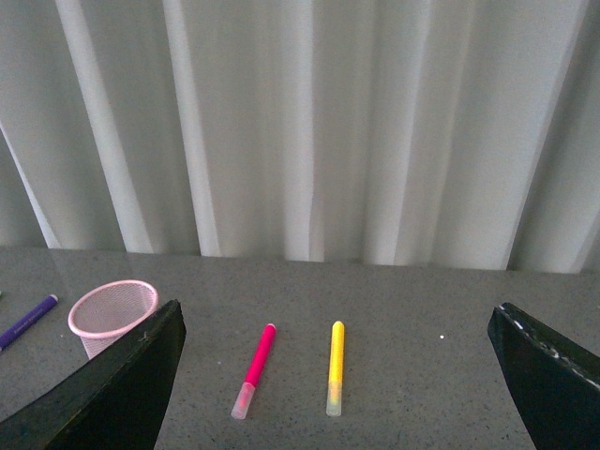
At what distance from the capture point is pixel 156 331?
0.278 ft

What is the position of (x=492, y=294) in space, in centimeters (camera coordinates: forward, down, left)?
(56.6, 9.9, -29.3)

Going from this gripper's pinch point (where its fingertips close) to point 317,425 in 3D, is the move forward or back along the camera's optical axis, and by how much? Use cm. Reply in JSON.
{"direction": "forward", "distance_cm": 28.2}

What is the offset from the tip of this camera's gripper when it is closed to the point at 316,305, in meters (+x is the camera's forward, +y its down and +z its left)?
(0.450, 0.089, -0.016)

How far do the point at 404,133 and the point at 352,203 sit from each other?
6.30 inches

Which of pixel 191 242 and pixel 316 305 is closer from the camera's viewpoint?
pixel 316 305

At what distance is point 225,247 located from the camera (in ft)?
2.170

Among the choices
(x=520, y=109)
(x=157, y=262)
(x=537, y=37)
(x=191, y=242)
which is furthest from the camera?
(x=191, y=242)

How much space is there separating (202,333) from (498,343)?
461 millimetres

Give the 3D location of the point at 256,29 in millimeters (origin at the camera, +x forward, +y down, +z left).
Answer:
(520, -281, 62)

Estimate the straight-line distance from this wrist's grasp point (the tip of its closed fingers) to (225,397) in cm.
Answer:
36.5

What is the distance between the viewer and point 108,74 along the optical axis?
1.709ft

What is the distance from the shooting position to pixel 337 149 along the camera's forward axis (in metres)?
0.587

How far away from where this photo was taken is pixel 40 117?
23.40 inches

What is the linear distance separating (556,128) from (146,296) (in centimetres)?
59.7

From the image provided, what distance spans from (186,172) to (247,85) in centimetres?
19.8

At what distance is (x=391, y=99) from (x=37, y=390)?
22.95 inches

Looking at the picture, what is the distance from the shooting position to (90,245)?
2.389 ft

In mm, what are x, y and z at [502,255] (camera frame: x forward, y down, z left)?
(612, 42, -333)

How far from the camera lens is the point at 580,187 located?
545 millimetres

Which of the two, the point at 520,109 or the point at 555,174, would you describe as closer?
the point at 520,109

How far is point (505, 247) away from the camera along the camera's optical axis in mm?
604

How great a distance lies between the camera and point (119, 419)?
0.238ft

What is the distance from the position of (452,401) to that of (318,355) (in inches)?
6.24

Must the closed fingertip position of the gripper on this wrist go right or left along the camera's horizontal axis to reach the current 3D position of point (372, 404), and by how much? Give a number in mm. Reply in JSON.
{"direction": "right", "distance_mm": 70}

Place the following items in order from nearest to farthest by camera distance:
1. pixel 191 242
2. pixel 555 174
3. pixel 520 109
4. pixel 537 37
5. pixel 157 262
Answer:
1. pixel 537 37
2. pixel 520 109
3. pixel 555 174
4. pixel 157 262
5. pixel 191 242
